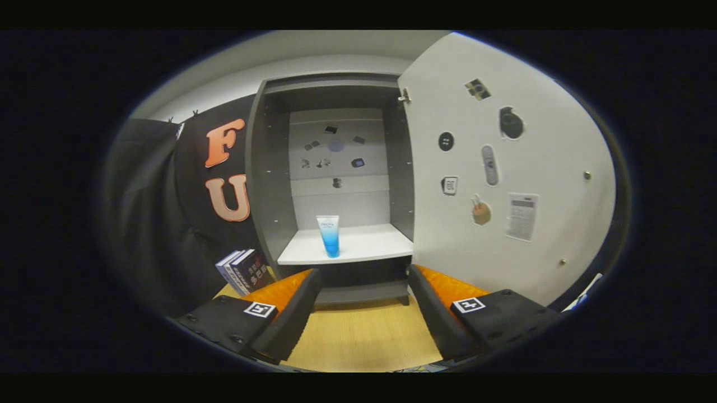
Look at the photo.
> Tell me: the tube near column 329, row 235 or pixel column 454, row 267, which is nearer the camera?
It looks like pixel column 454, row 267 is nearer.
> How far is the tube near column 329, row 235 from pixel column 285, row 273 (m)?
They're about 0.198m apart.
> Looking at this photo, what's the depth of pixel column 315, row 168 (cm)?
Around 69.2cm.
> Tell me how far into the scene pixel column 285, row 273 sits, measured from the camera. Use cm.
Somewhere near 46.2cm.
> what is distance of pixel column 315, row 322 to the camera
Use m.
I'd estimate 0.518m.
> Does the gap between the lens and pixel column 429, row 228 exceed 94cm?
nope
